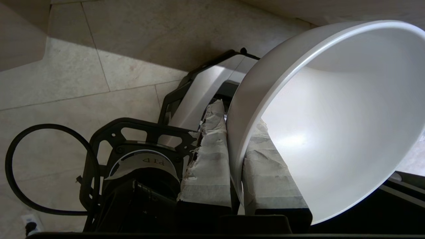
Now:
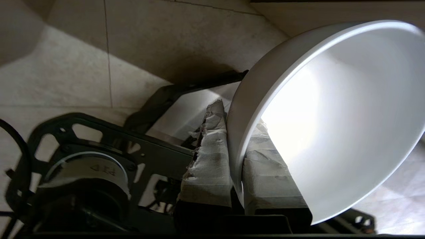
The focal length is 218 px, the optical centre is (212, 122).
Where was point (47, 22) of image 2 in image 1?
[49, 35]
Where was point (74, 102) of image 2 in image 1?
[81, 92]
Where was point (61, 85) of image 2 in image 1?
[70, 81]
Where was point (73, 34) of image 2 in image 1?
[68, 40]
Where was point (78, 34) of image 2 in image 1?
[71, 39]
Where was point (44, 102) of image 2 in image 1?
[61, 96]
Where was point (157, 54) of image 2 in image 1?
[132, 41]
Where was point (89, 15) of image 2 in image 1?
[75, 23]
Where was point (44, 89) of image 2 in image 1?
[59, 87]
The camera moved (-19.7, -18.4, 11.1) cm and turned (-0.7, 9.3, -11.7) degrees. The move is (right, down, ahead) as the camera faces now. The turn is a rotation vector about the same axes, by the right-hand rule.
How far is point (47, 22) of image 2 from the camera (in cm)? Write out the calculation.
In image 1: (49, 35)
Lens distortion: small
Corrected for the turn = (49, 35) rotated by (0.7, -9.3, 11.7) degrees = (11, -21)
Disparity in y = -21 - 22 = -43 px
Pixels from centre = -21 - 122 = -143 px
Depth = (focal length * move down - pixels from centre * move ahead) / disparity = (218 * (-18.4) - (-143) * 11.1) / (-43) = (-4011.2 - (-1587.3)) / (-43) = -2423.9 / (-43) = 56.4 cm
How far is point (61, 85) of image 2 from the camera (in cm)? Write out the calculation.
In image 1: (70, 81)
Lens distortion: small
Corrected for the turn = (70, 81) rotated by (0.7, -9.3, 11.7) degrees = (27, 37)
Disparity in y = 37 - 85 = -48 px
Pixels from centre = 37 - 122 = -85 px
Depth = (focal length * move down - pixels from centre * move ahead) / disparity = (218 * (-18.4) - (-85) * 11.1) / (-48) = (-4011.2 - (-943.5)) / (-48) = -3067.7 / (-48) = 63.9 cm
